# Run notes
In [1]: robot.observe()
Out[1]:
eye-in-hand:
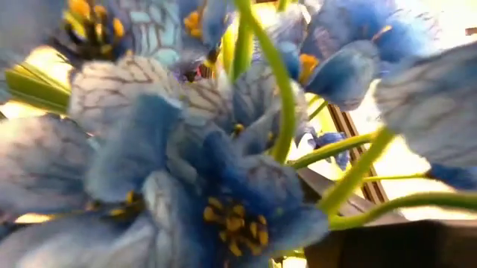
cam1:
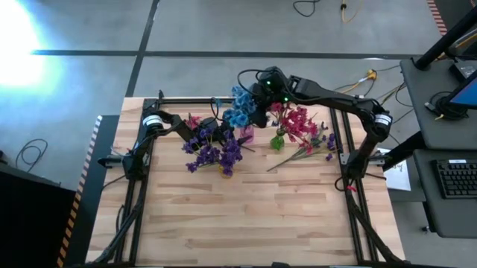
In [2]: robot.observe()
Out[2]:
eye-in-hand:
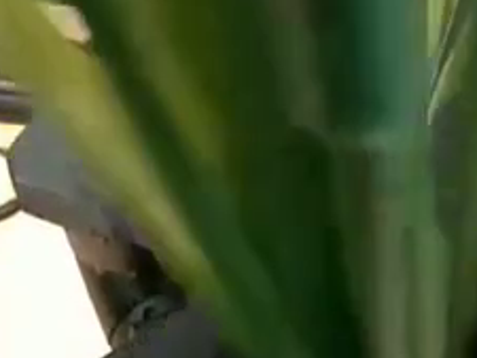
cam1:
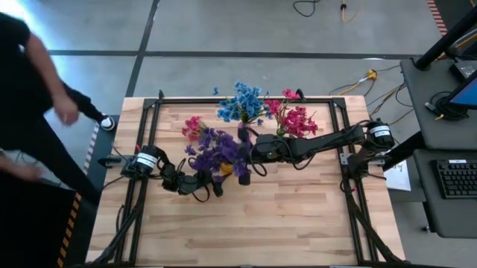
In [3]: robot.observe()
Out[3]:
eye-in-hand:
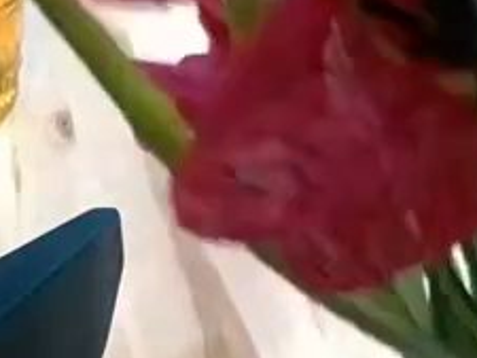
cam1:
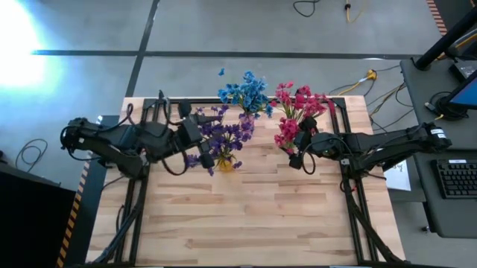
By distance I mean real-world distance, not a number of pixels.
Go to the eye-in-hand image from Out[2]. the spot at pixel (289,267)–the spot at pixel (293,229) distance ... 0.4 centimeters
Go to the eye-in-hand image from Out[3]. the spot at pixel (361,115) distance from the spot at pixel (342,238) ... 1.3 centimeters
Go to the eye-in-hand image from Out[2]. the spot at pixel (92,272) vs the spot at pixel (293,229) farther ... the spot at pixel (92,272)
